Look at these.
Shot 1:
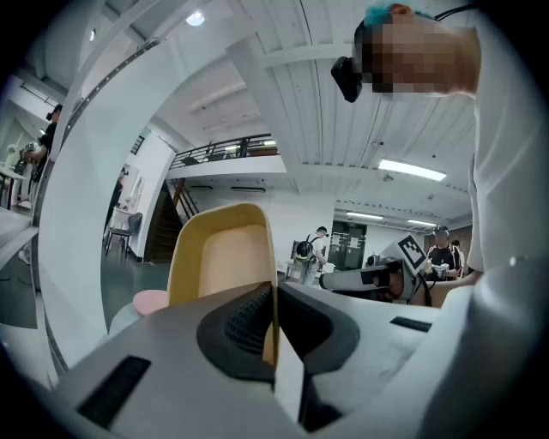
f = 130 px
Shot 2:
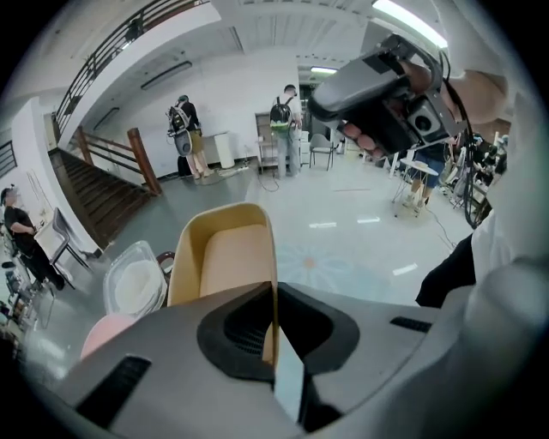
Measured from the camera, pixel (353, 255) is 1.08 m away.
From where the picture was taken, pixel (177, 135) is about 1.71 m away.
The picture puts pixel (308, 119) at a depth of 4.24 m.
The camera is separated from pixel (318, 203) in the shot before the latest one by 3.60 m.
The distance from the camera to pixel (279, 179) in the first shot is 3.53 m.
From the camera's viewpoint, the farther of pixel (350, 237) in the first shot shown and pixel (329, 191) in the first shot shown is pixel (350, 237) in the first shot shown.
